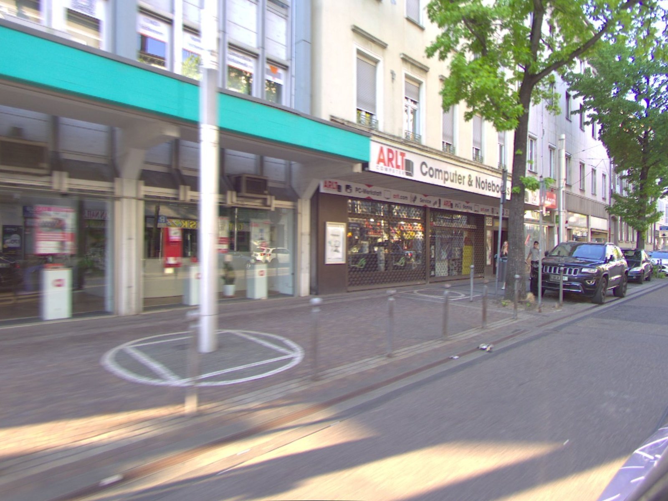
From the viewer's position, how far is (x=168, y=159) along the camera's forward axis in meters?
9.10

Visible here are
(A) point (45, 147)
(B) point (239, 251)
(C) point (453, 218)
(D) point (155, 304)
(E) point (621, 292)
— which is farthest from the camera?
(C) point (453, 218)

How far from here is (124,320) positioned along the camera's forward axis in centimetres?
741

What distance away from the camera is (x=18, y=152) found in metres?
6.60

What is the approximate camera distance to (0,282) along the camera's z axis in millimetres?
6899

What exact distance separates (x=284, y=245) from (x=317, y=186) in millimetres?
1857

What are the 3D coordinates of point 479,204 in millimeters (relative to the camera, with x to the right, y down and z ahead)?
(6359, -1936, 18451)

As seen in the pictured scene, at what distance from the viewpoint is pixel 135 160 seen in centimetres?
775

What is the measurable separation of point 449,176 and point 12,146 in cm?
1094

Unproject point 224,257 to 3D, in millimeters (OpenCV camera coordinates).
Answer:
(-3254, 191, 12185)

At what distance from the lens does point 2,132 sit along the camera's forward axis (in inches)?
272

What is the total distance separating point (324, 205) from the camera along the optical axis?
11685mm

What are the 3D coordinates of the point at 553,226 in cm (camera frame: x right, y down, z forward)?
(1356, -143, 2632)

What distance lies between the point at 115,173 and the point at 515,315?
8.79m

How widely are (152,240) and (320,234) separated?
14.4 feet

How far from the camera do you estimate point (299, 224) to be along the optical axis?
1116cm

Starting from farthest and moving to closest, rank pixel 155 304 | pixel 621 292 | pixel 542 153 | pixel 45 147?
1. pixel 542 153
2. pixel 621 292
3. pixel 155 304
4. pixel 45 147

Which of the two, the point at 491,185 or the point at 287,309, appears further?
the point at 491,185

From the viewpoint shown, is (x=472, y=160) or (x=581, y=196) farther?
(x=581, y=196)

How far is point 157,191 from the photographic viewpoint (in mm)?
8513

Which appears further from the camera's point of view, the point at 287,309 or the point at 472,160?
the point at 472,160

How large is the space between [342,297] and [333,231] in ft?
6.65

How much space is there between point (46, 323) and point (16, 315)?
116cm
